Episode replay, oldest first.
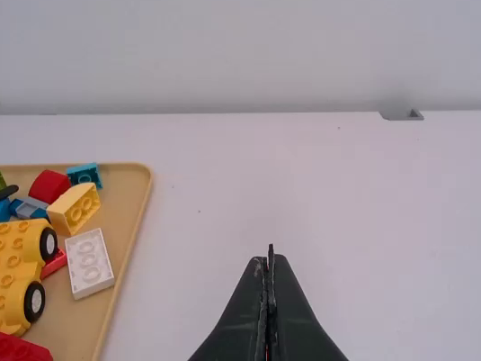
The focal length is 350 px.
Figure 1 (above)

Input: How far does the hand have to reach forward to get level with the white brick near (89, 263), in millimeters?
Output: 158 mm
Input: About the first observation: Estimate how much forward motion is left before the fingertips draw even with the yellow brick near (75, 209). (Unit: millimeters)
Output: 210 mm
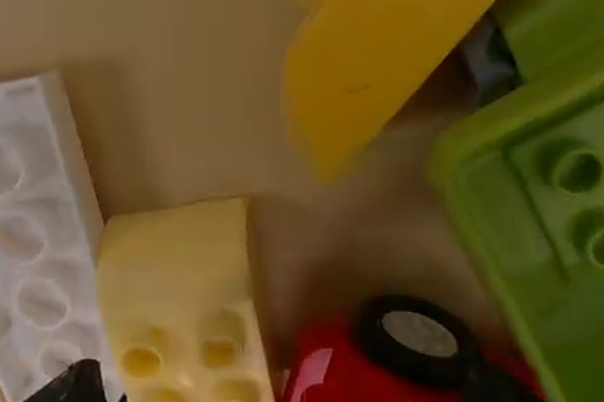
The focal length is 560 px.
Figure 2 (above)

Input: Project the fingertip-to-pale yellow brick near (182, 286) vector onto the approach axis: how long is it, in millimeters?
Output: 24 mm
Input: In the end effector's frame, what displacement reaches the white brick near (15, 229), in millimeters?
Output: left: 58 mm / up: 12 mm / forward: 35 mm
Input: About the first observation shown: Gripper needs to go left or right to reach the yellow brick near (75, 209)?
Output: left
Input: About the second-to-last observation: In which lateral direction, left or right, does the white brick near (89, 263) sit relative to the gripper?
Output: left
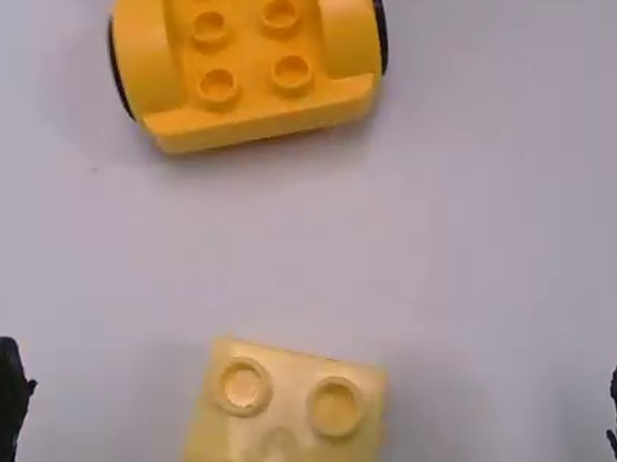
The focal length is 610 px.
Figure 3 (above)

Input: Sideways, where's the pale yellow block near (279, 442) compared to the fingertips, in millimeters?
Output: left: 7 mm
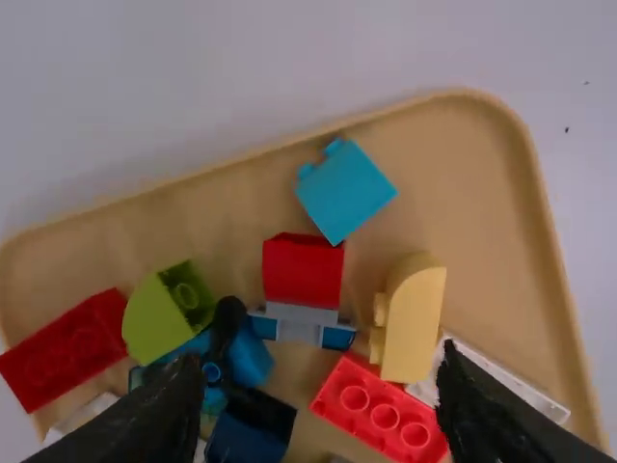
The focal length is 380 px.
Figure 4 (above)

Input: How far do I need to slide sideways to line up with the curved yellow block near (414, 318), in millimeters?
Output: right: 38 mm
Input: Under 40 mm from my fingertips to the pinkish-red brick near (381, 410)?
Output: no
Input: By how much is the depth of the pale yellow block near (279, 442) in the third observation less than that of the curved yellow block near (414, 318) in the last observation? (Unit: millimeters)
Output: 45 mm
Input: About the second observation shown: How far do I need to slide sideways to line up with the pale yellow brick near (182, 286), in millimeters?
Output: left: 20 mm
